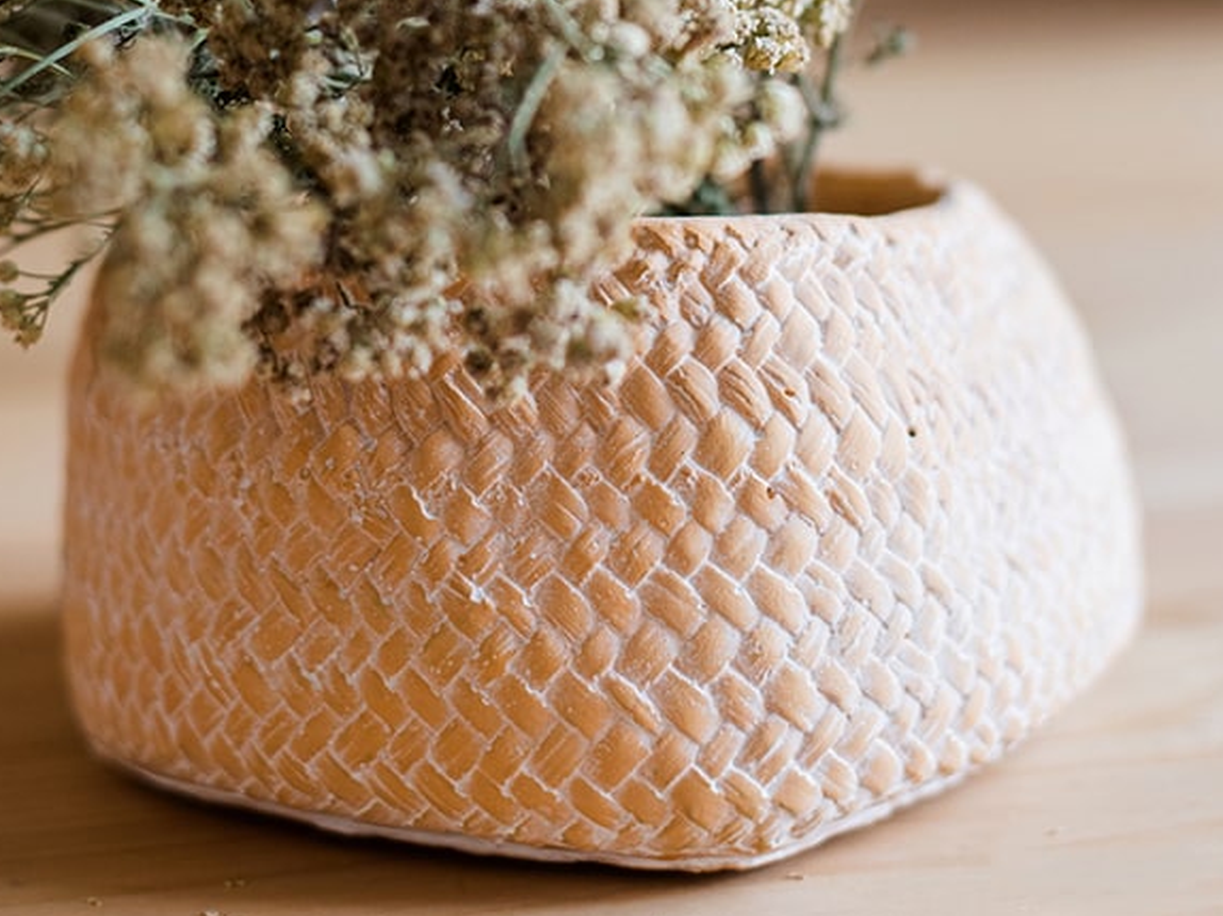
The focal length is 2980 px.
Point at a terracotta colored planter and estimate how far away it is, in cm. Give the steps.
Position in the image: (627, 561)
Edge pixels: (73, 663), (1121, 459)
Apparent span = √((1121 - 73)² + (663 - 459)²) = 1068 px
True span ≈ 15.5 cm
Distance = focal length · true span / apparent span = 2980 · 15.5 / 1068 = 43.2 cm
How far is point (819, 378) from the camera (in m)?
0.433
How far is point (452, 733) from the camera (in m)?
0.426
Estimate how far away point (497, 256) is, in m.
0.360
